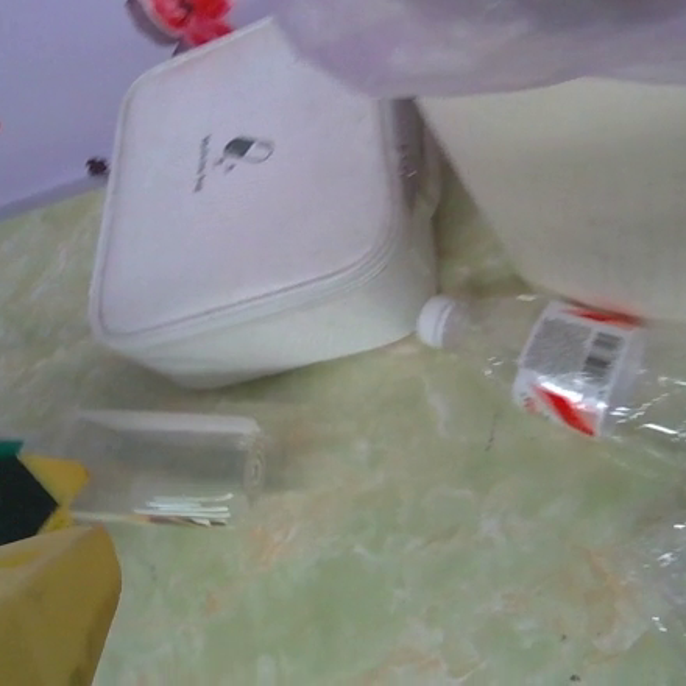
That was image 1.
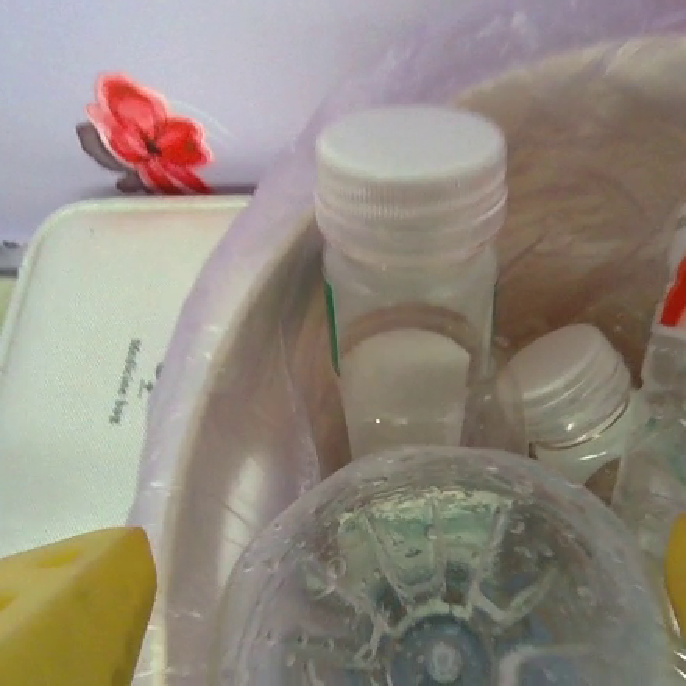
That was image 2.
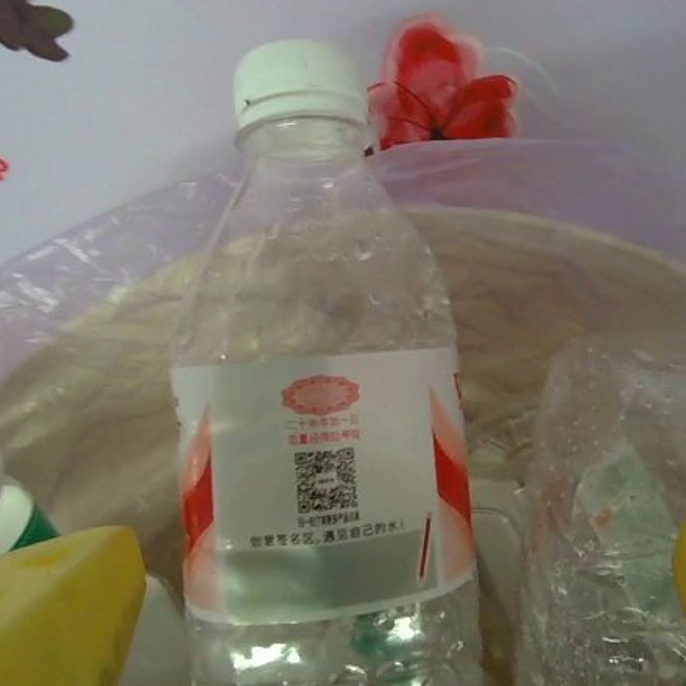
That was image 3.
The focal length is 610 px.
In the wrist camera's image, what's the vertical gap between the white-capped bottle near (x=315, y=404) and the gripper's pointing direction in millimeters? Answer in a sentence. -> Move 7 mm up.
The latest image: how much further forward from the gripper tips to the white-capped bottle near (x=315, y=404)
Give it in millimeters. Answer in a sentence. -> It's 30 mm.
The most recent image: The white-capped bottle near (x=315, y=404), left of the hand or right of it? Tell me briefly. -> Looks like left.
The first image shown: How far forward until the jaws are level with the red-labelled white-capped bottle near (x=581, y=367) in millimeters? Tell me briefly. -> About 192 mm.
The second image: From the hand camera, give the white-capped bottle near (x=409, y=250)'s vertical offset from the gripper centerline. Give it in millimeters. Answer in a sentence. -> Nudge it 32 mm up.
